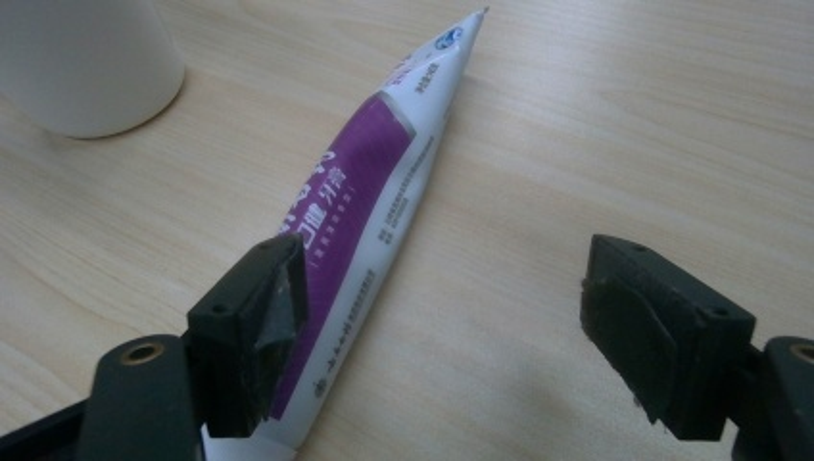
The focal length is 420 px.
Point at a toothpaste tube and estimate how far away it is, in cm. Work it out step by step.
Position in the image: (352, 212)
Endpoints: (302, 192), (402, 240)
Span in pixels = √((402 − 302)² + (240 − 192)²) = 111 px
Actual span ≈ 3.5 cm
Depth = focal length × actual span ÷ span in pixels = 420 × 3.5 ÷ 111 = 13.2 cm
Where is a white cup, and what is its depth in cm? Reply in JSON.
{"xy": [91, 64], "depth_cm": 16.0}
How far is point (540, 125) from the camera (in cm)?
18.0
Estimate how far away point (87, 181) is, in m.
0.17
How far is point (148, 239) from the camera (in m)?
0.16
